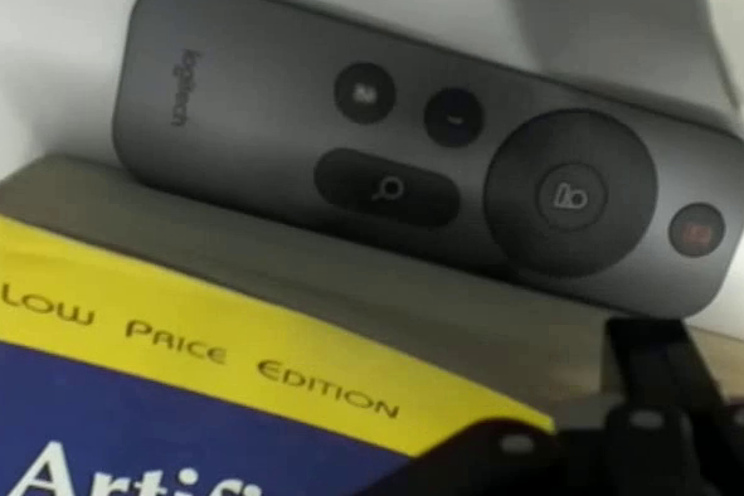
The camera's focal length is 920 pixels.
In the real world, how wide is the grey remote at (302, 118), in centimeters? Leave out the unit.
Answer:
5
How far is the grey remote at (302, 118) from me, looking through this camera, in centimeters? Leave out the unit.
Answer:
20
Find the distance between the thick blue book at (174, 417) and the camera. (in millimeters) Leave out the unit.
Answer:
181
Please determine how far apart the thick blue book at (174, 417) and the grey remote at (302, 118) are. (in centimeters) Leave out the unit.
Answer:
7
